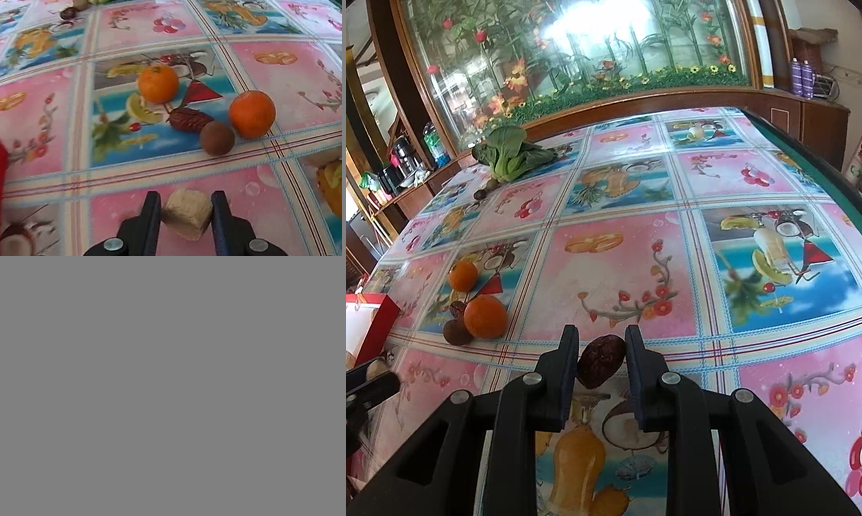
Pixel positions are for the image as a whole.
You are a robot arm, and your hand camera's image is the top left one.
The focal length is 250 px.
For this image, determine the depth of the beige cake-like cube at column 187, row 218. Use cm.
10.5 centimetres
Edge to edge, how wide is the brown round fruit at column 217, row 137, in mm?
23 millimetres
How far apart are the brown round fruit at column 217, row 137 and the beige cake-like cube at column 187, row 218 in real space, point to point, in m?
0.061 metres
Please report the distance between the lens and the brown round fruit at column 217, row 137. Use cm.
15.0 centimetres
